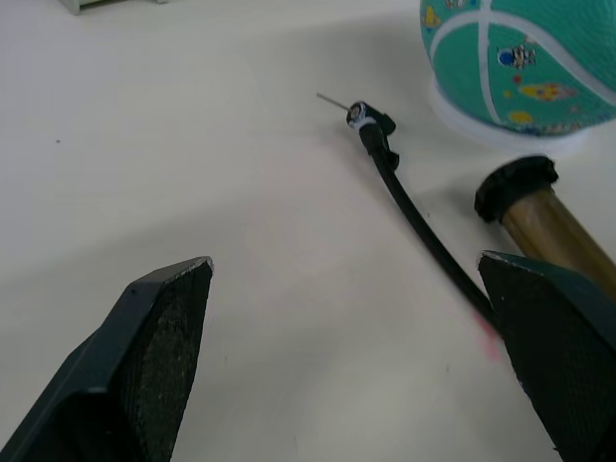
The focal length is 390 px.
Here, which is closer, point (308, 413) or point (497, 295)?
point (497, 295)

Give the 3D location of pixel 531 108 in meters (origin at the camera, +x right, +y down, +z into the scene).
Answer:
(0.123, -0.068, 0.212)

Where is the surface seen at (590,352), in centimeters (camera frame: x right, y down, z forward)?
(4.6, 2.0, 6.3)

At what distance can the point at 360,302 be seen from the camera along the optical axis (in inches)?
6.55

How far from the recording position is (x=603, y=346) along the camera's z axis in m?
0.060

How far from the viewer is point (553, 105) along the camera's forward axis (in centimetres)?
20.4

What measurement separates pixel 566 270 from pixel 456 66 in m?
0.180

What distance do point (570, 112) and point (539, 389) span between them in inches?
7.29

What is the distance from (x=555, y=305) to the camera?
71 millimetres

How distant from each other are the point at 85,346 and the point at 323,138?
19.2 centimetres

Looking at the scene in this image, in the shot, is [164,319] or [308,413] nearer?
[164,319]

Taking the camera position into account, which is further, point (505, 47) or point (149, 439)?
point (505, 47)

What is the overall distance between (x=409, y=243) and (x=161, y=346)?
14.3 cm

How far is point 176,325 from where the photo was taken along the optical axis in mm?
77

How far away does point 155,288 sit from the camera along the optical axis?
7.2 cm

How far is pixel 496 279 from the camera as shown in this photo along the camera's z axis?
0.313ft

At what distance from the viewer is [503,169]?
0.621 feet

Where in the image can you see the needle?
(333,102)
